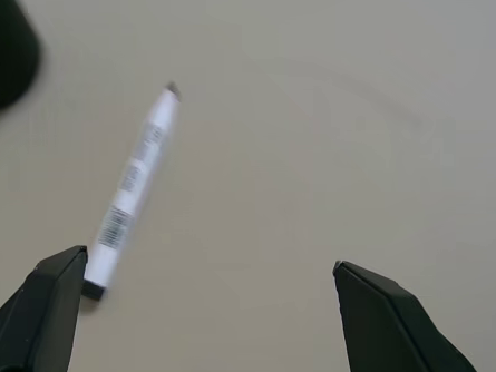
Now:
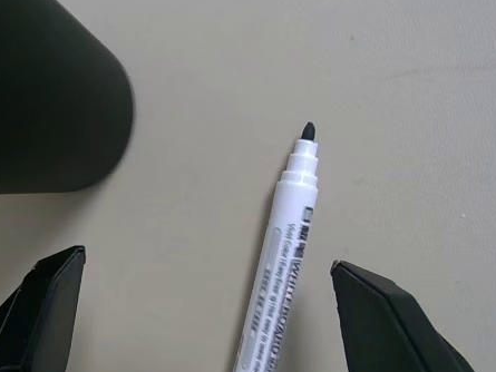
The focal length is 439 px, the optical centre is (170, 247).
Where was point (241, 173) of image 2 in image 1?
[104, 120]
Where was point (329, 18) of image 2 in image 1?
[167, 41]
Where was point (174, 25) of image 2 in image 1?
[78, 33]
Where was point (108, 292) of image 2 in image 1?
[0, 193]
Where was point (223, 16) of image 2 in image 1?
[108, 32]
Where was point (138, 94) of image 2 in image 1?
[48, 69]
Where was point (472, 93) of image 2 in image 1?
[237, 87]
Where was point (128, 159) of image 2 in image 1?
[33, 106]
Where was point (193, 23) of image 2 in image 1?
[90, 34]
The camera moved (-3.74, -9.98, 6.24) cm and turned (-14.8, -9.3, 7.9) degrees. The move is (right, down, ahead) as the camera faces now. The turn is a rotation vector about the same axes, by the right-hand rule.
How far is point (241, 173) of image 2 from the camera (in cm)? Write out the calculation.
Match in image 1: (104, 120)
Lens distortion: small
With the camera's turn undone = (104, 120) rotated by (14.8, 9.3, -7.9) degrees = (146, -6)
Parallax in y = -6 - 173 = -179 px
Pixels from centre = -6 - 247 = -253 px
Depth = (focal length · move down - pixels from centre · move ahead) / parallax = (439 · (-9.98) - (-253) · 6.24) / (-179) = (-4381.22 - (-1578.72)) / (-179) = -2802.5 / (-179) = 15.7 cm
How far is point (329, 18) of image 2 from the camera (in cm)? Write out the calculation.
Match in image 1: (167, 41)
Lens distortion: small
With the camera's turn undone = (167, 41) rotated by (14.8, 9.3, -7.9) degrees = (202, -125)
Parallax in y = -125 - 18 = -143 px
Pixels from centre = -125 - 247 = -372 px
Depth = (focal length · move down - pixels from centre · move ahead) / parallax = (439 · (-9.98) - (-372) · 6.24) / (-143) = (-4381.22 - (-2321.28)) / (-143) = -2059.94 / (-143) = 14.4 cm
